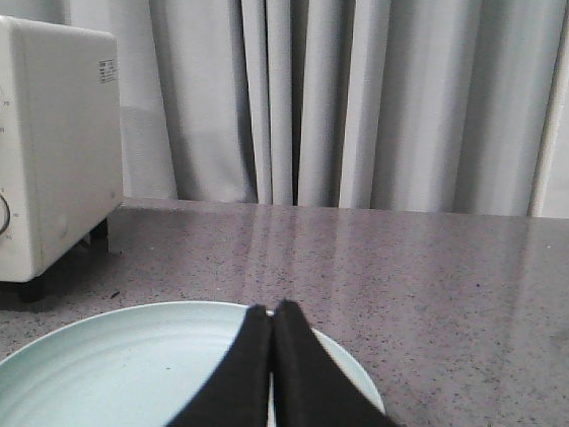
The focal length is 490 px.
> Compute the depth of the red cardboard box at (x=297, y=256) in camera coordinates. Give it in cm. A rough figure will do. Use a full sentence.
I don't see a red cardboard box.
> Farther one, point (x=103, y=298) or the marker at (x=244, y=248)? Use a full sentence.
I can't answer that: there isn't a marker in the photo.
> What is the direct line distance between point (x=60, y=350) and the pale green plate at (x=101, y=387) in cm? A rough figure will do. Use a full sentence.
The actual distance between point (x=60, y=350) and the pale green plate at (x=101, y=387) is close to 4 cm.
